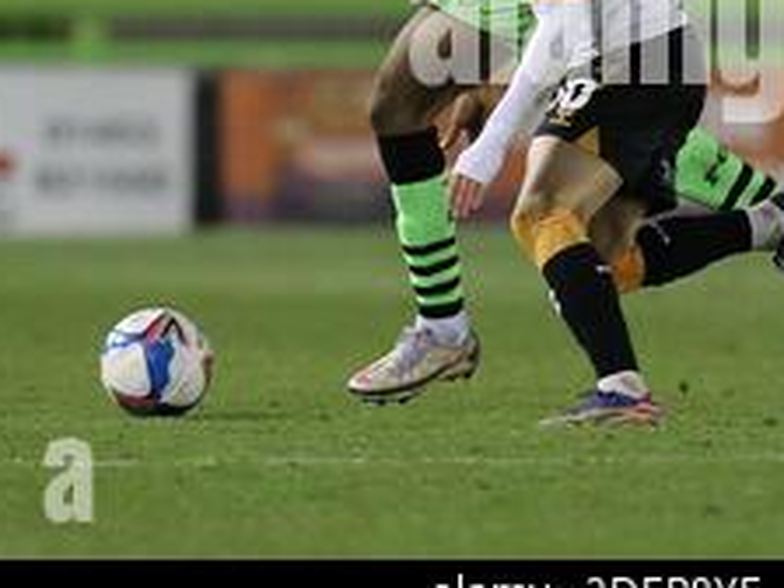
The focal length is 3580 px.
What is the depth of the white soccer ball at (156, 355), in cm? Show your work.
Opposite edges: (98, 361), (214, 361)
Actual span ≈ 29.5 cm
Apparent span = 214 - 98 = 116 px
Distance = focal length · actual span / apparent span = 3580 · 29.5 / 116 = 910.4 cm
